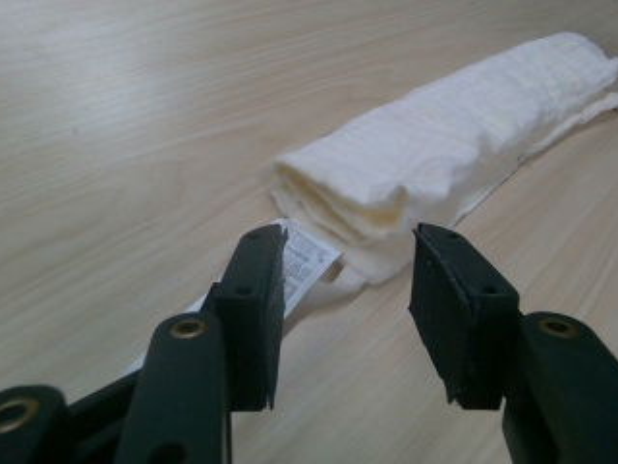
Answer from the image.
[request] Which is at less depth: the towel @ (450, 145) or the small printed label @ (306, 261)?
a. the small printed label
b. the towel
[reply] a
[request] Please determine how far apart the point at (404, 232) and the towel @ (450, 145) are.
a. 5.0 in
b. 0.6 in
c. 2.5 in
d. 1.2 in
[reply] c
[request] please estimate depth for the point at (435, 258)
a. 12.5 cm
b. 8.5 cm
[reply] b
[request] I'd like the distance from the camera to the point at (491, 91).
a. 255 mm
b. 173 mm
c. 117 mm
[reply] a
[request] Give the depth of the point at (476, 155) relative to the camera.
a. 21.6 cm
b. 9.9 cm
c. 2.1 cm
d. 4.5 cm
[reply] a
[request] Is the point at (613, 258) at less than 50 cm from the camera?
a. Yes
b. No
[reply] a
